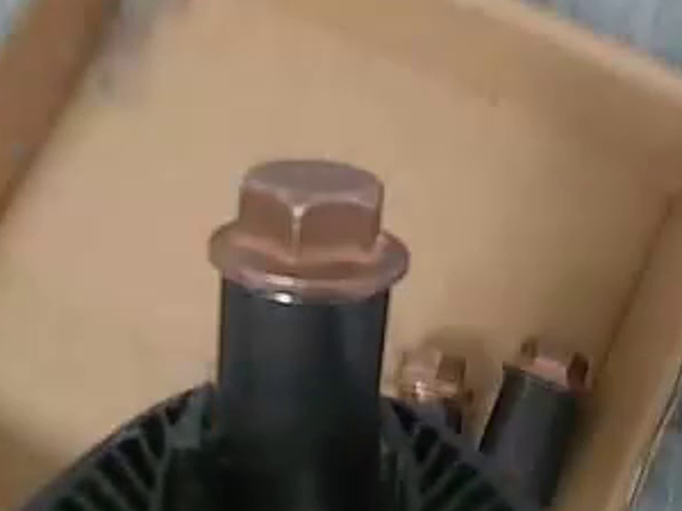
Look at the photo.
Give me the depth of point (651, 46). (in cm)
Approximately 27.9 centimeters.

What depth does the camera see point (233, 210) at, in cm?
I'd say 26.2 centimeters.

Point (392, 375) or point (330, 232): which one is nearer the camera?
Point (330, 232) is closest.

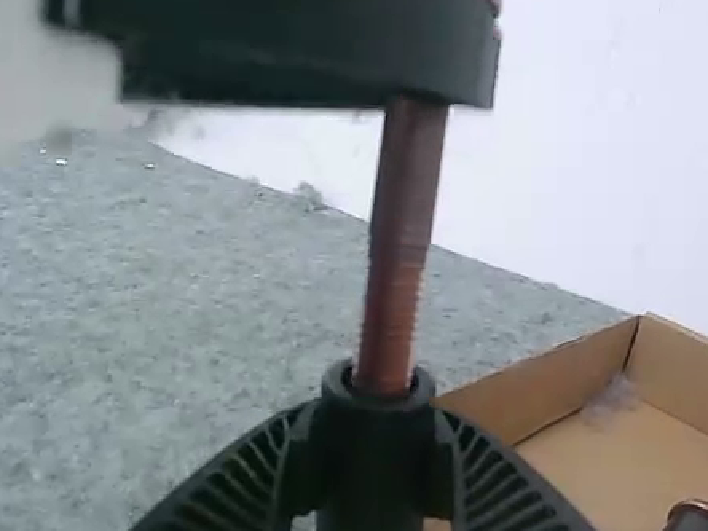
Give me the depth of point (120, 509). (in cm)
Approximately 23.4 centimeters.

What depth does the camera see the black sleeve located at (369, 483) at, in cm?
I'd say 11.3 centimeters.

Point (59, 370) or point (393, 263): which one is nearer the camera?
Point (393, 263) is closest.

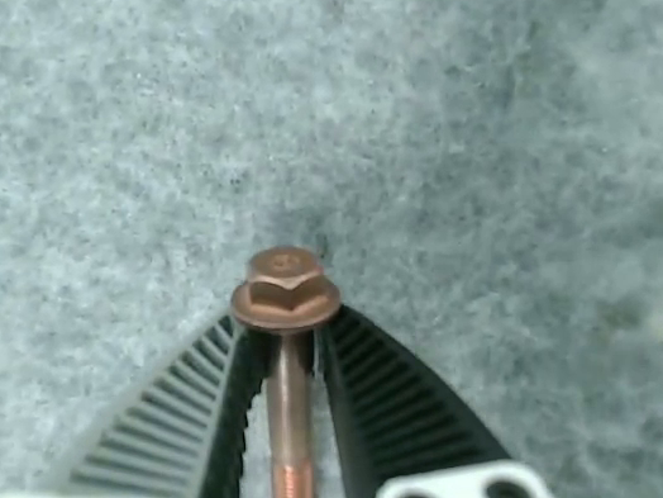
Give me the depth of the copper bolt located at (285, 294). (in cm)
Approximately 10.7 centimeters.

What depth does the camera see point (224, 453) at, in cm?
I'd say 8.9 centimeters.

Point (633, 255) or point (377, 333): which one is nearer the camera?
Point (377, 333) is closest.

